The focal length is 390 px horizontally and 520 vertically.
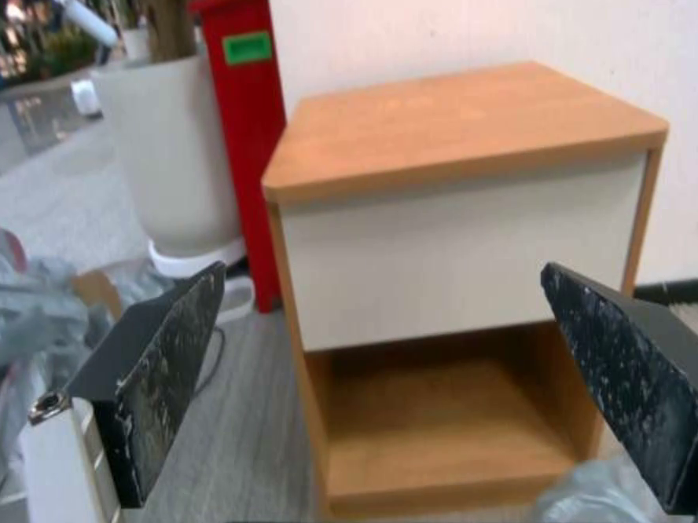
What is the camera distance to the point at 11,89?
191.47 inches

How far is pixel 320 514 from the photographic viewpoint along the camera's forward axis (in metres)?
0.567

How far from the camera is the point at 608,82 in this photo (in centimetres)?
66.8

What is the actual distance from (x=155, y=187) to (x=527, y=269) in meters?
0.886

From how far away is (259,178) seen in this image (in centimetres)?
88.2

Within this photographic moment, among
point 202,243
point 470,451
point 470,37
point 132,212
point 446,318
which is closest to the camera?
point 446,318

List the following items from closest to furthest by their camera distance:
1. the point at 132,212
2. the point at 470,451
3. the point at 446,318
the point at 446,318
the point at 470,451
the point at 132,212

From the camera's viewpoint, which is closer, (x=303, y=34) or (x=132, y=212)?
(x=303, y=34)

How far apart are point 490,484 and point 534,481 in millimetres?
61

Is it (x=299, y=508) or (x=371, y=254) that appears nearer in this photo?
(x=371, y=254)

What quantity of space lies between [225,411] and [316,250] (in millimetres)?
498

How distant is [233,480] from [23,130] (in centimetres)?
378.8

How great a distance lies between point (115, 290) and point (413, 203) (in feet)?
2.353

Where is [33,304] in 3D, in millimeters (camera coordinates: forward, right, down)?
(608, -511, 52)

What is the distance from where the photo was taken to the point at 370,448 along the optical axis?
1.961ft

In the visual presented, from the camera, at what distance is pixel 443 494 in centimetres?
55.3

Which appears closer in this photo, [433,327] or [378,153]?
[378,153]

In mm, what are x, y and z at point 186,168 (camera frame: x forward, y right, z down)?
(949, -406, -175)

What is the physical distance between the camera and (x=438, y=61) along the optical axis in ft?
2.149

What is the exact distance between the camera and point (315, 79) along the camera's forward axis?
2.185 ft

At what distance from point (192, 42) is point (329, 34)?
21.03 inches

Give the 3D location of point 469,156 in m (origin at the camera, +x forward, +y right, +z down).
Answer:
(0.356, 0.112, -0.073)

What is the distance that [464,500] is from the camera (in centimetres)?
56.4
